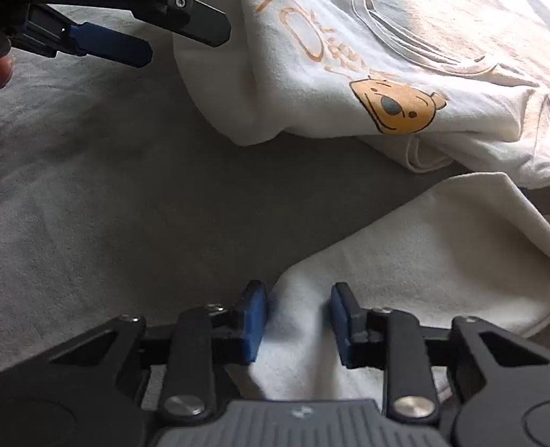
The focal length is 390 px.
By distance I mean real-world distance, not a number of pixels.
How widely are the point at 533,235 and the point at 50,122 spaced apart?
268 mm

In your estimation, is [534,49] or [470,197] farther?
[534,49]

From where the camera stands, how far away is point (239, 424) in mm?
55

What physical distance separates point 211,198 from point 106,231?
0.169 feet

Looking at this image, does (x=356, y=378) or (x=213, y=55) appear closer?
(x=356, y=378)

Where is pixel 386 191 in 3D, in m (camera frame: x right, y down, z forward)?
(0.056, -0.016, 0.191)

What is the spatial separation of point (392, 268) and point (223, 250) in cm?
7.0

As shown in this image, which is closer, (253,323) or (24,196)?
(253,323)

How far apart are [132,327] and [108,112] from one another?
0.559 ft

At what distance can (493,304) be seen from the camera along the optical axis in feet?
0.464

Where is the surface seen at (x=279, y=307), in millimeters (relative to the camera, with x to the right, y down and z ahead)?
(1, 29, 135)

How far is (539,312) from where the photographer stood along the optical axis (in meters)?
0.139

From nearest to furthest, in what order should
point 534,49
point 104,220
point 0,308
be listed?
1. point 0,308
2. point 104,220
3. point 534,49

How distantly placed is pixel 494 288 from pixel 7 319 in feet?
0.676

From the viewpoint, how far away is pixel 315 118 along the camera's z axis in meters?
0.159

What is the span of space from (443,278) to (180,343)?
110 millimetres

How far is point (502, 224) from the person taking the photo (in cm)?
16.0

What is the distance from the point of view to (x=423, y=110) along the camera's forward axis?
0.164m

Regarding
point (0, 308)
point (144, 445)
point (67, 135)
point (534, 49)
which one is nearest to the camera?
point (144, 445)

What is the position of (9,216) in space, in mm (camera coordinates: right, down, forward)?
(-133, -1, 164)

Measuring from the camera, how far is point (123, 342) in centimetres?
7.9

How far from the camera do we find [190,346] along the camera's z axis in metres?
0.079

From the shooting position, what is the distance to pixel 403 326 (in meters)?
0.088
